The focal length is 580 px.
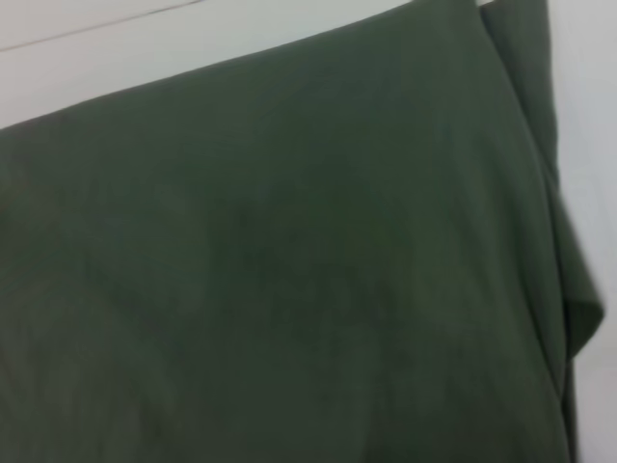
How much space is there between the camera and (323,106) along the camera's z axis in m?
0.286

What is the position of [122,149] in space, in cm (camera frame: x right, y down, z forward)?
(-11.0, -4.8, 34.0)

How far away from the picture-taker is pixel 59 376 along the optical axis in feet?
0.984

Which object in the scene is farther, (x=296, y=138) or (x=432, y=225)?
(x=296, y=138)

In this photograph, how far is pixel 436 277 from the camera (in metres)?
0.228

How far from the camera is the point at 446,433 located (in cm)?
20.9

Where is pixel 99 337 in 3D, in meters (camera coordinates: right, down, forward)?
(-0.108, 0.052, 0.297)

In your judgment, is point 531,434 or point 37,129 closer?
point 531,434

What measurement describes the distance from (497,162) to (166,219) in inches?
6.61

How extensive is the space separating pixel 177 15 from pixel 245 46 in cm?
6.5

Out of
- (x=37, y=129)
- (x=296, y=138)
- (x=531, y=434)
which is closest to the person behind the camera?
(x=531, y=434)

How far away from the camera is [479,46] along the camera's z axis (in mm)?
259

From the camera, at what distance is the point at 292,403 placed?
0.238m

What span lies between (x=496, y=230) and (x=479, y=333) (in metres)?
0.040

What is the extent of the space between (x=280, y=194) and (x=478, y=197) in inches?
3.70

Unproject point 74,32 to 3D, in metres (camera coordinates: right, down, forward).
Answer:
(-0.164, -0.138, 0.406)

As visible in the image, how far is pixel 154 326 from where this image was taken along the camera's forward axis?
0.283 meters

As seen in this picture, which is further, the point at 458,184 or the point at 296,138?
the point at 296,138

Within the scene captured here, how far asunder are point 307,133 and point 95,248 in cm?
13.4

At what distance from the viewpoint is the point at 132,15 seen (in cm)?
38.2

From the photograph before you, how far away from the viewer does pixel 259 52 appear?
319 mm

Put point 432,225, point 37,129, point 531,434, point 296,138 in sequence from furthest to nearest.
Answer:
1. point 37,129
2. point 296,138
3. point 432,225
4. point 531,434

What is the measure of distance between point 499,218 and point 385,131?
2.71 inches
